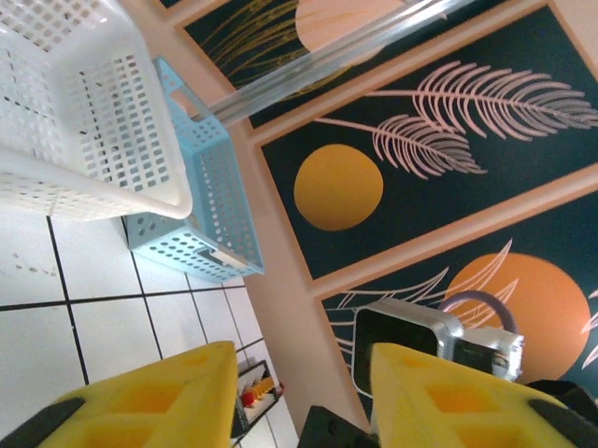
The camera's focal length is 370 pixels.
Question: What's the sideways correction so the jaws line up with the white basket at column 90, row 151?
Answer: 219 mm to the left

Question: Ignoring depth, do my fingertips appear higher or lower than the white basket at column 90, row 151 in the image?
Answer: lower

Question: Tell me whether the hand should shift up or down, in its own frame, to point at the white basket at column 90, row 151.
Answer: down

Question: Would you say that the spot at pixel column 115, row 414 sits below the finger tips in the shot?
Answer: yes

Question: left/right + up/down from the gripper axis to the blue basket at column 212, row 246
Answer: 101 mm to the left, 139 mm down

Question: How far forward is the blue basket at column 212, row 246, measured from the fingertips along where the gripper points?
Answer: 302 mm

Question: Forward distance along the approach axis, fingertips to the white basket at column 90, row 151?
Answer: 307 mm

